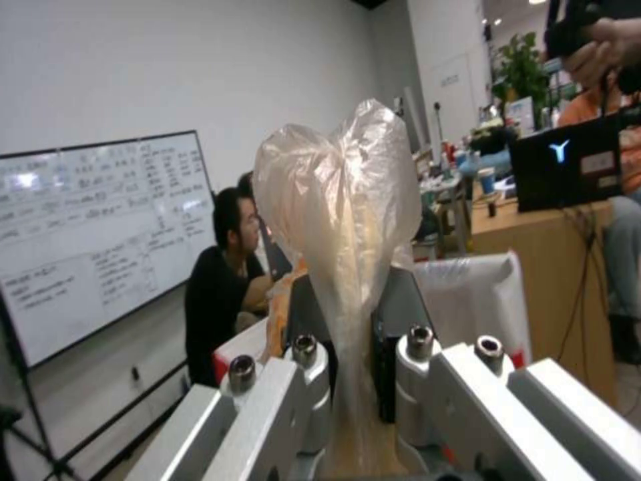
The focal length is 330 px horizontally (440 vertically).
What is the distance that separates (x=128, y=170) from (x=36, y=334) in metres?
0.99

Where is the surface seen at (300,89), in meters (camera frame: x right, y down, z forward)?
(-0.271, -1.579, 4.448)

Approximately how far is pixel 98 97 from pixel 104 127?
0.17m

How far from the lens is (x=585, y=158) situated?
124.8cm

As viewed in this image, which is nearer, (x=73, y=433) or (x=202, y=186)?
(x=73, y=433)

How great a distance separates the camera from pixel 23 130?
2023 mm

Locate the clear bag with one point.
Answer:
(340, 220)

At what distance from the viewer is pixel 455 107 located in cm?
570.9

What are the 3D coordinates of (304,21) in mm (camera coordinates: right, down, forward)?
(-221, -2438, 4731)

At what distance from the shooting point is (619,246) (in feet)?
4.63

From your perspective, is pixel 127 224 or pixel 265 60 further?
pixel 265 60

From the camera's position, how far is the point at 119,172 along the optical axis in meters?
2.35

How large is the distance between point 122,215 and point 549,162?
256.7 centimetres

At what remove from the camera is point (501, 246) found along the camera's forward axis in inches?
53.98

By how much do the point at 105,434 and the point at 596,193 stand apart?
297.2 centimetres

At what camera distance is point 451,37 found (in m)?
5.58

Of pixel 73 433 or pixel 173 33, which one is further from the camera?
pixel 173 33

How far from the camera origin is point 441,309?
430 mm
